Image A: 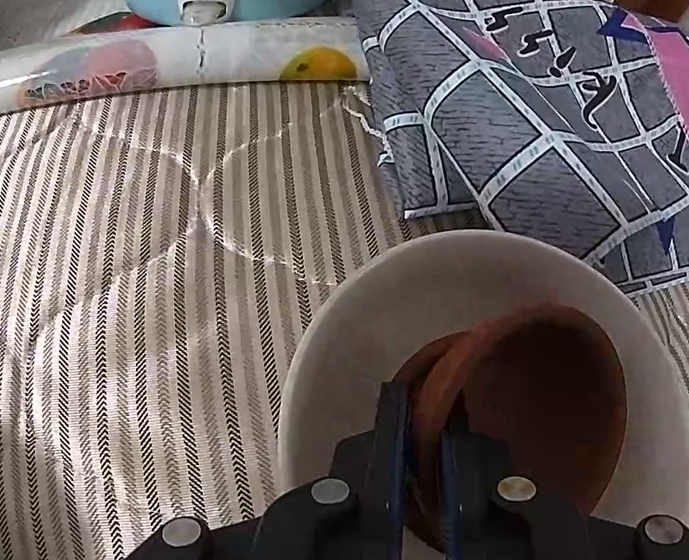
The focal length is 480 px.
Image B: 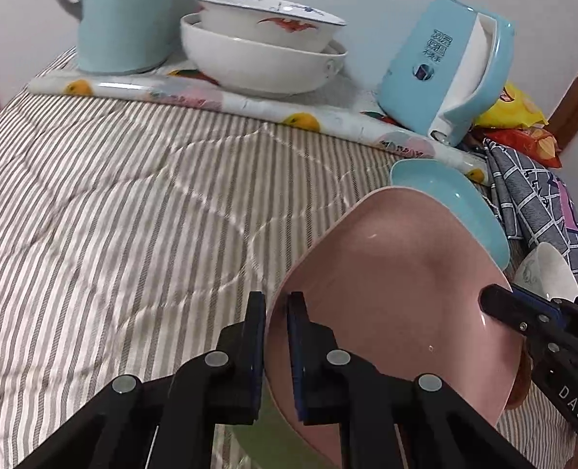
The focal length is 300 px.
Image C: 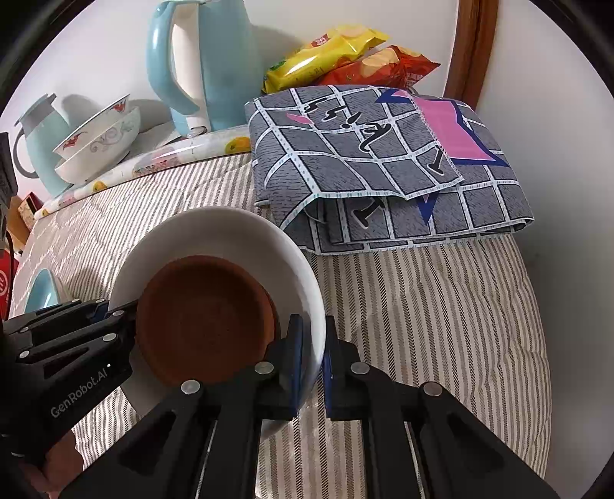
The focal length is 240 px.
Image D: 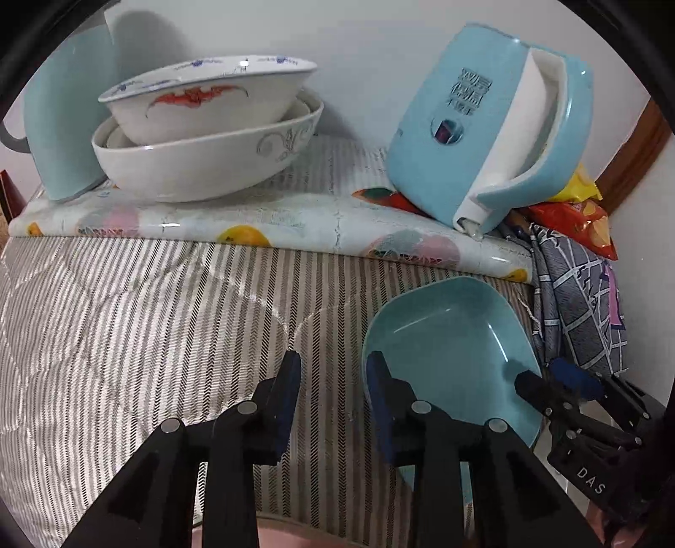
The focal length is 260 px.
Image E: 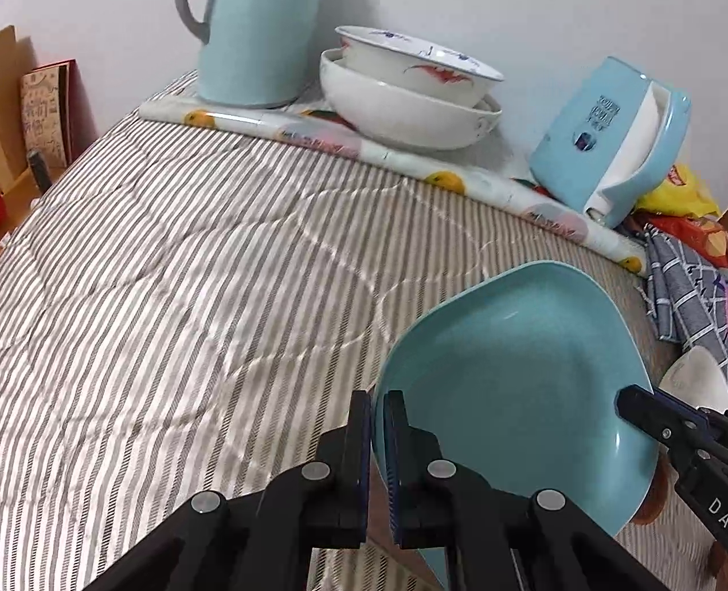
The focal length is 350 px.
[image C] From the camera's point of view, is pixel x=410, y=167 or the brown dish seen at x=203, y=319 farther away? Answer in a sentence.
Pixel x=410, y=167 sits farther back.

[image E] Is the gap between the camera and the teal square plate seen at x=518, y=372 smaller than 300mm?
yes

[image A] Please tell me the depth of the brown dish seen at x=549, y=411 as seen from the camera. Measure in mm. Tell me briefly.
Somewhere near 122mm.

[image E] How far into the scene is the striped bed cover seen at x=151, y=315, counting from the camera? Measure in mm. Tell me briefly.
191mm from the camera.

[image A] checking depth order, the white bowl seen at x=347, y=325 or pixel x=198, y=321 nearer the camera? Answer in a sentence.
The white bowl seen at x=347, y=325 is closest.

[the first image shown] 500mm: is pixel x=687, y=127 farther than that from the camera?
no

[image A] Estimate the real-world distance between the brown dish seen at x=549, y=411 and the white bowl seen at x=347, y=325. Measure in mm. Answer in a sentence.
My estimate is 62mm.

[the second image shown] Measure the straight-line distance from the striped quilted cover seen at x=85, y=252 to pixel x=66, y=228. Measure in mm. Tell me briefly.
Somewhere around 28mm.

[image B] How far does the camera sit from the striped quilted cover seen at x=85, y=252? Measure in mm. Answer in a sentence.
I'd estimate 168mm.

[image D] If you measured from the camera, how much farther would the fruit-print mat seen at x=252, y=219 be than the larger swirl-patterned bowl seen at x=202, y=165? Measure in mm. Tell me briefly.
42mm more distance.

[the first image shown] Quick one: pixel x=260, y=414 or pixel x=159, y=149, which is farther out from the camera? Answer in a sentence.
It's pixel x=159, y=149.

